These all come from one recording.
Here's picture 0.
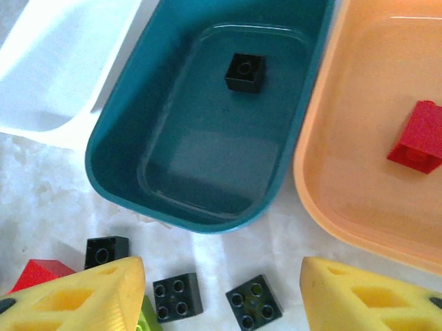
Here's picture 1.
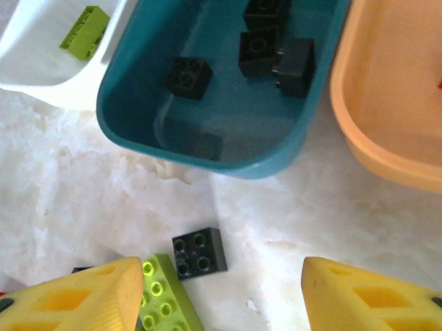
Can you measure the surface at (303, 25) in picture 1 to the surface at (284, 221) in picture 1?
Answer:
16.9 centimetres
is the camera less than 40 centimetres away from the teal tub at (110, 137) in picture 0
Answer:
Yes
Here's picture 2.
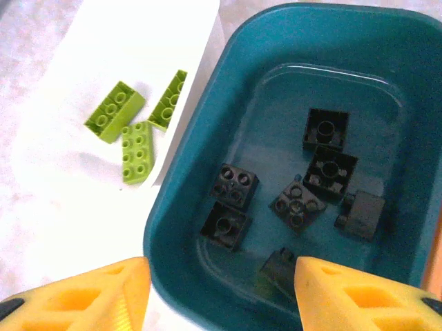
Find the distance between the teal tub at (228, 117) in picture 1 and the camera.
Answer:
23.6 centimetres
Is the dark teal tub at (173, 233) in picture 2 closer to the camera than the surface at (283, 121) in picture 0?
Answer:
Yes
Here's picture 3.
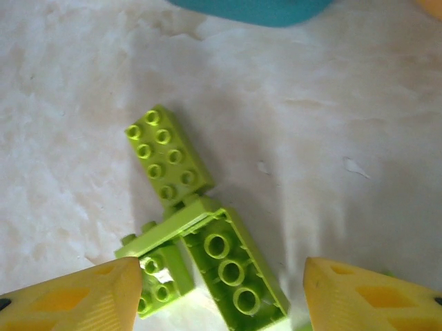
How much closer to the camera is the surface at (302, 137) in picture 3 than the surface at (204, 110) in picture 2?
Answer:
4.8 centimetres
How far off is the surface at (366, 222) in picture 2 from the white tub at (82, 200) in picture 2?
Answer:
22.0 centimetres
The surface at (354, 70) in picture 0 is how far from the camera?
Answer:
25.4 centimetres
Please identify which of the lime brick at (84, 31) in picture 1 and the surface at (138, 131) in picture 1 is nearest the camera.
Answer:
The surface at (138, 131) in picture 1
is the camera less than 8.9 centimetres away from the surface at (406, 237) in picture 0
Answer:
No
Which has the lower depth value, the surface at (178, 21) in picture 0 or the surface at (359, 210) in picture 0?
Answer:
The surface at (359, 210) in picture 0
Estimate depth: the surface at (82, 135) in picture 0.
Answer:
26.5 centimetres
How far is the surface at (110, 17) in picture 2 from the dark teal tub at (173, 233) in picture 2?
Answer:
26.8 centimetres
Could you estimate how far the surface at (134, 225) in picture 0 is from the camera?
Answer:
26.4 centimetres
